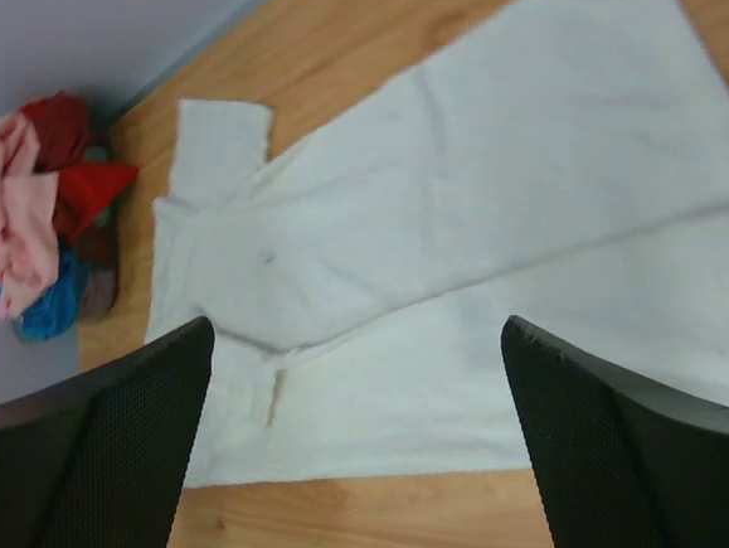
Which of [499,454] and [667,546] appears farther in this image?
[499,454]

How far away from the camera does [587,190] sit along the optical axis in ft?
1.117

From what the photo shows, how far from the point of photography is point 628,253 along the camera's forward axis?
32.3cm

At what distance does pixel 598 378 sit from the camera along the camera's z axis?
3.76 inches

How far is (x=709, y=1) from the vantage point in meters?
0.300

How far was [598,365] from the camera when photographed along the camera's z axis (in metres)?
0.104

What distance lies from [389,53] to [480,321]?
0.258 meters

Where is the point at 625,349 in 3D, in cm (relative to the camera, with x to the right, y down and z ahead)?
(17.3, 5.0, 32.3)

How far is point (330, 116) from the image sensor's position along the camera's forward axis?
1.602ft

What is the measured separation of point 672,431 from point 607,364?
0.115 ft

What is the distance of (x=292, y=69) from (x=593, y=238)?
0.360m

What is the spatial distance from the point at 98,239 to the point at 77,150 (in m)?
0.131

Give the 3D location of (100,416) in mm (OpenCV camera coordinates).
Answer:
(-47, 25, 86)

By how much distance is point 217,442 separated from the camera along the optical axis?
575 mm

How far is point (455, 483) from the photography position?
39.8 centimetres

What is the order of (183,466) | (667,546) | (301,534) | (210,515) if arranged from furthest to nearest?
(210,515) → (301,534) → (183,466) → (667,546)

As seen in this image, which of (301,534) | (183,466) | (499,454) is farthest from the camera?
(301,534)

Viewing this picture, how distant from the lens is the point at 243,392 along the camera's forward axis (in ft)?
1.803

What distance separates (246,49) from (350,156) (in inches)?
8.78

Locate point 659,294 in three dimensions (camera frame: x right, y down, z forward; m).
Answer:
(0.189, 0.013, 0.312)

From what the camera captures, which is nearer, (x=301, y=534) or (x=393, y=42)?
(x=393, y=42)

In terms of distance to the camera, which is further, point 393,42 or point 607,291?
point 393,42
